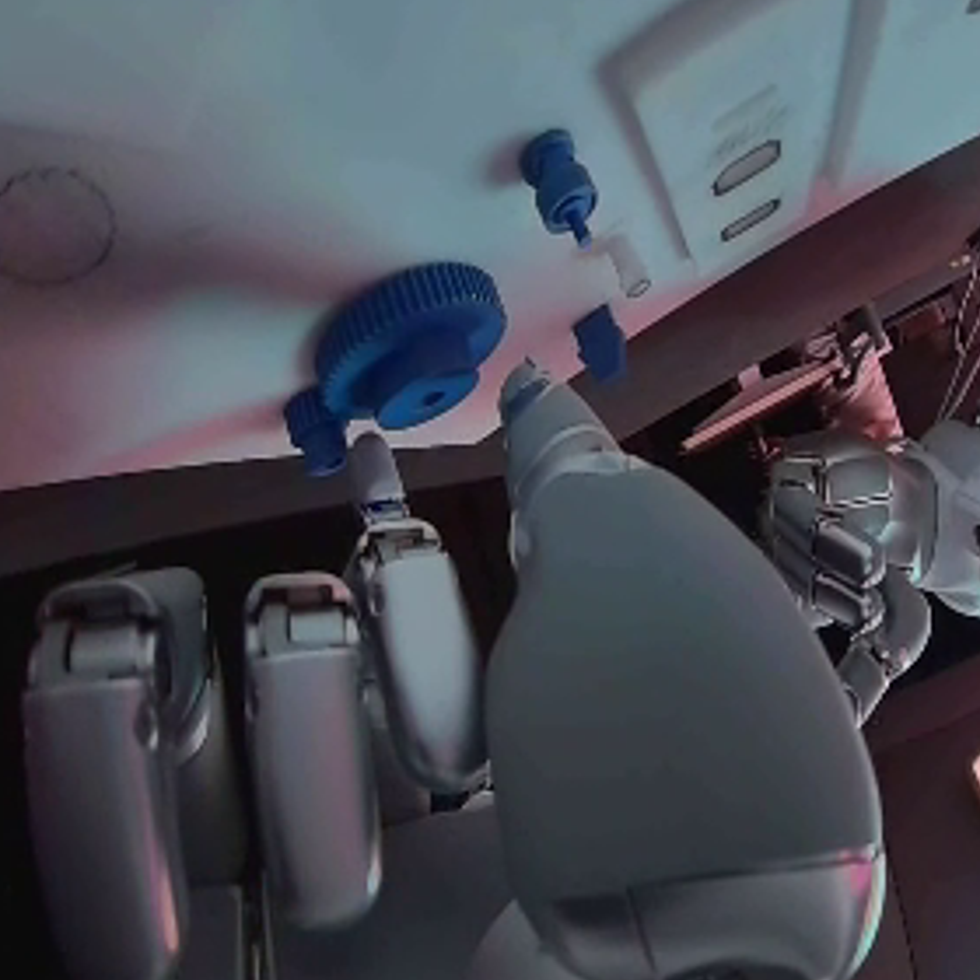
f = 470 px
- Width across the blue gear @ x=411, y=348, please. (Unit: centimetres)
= 5.4
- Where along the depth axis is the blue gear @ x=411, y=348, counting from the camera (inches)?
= 4.9
